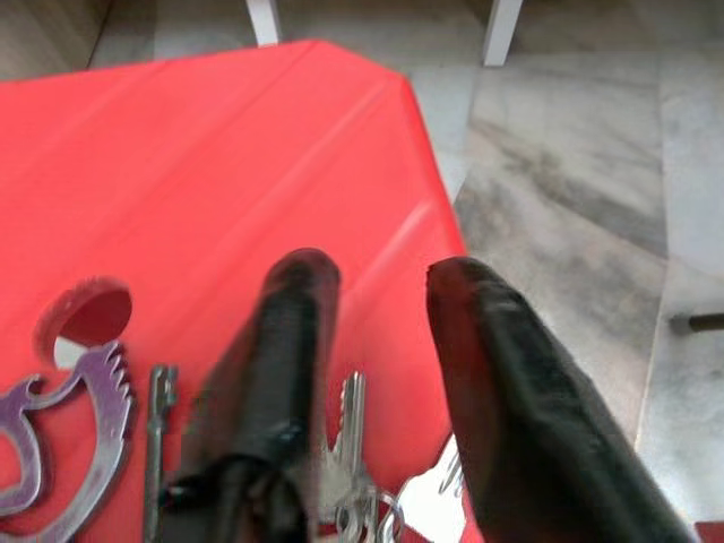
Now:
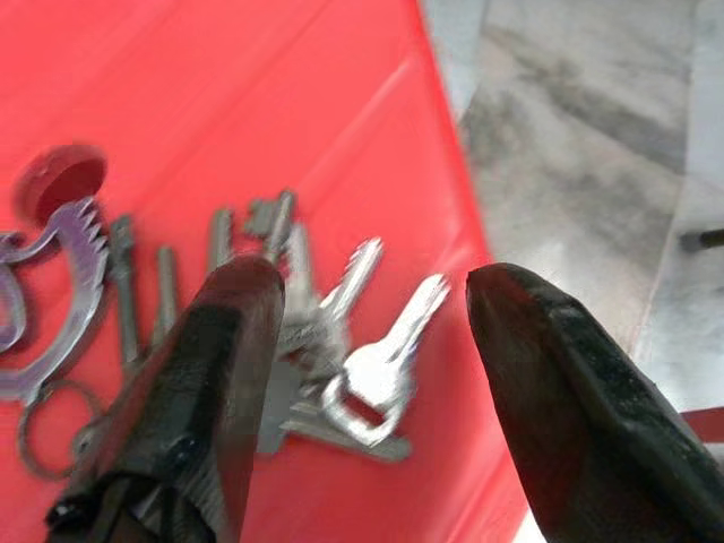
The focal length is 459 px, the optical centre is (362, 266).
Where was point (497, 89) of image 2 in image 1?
[486, 177]
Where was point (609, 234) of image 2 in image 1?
[601, 317]
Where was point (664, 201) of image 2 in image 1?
[651, 284]
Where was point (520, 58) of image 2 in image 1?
[506, 149]
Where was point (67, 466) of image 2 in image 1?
out of view
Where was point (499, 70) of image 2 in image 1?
[486, 160]
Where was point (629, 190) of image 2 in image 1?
[617, 273]
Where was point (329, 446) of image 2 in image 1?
out of view
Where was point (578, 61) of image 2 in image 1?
[559, 153]
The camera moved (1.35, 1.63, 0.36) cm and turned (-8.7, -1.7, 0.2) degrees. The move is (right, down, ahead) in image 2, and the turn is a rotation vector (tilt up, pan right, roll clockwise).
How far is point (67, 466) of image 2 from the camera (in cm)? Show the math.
Match in image 1: out of view, so can't triangulate
Depth by eye ≈ 11.0 cm
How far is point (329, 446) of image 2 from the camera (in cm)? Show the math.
Match in image 1: out of view, so can't triangulate
Depth by eye ≈ 10.2 cm
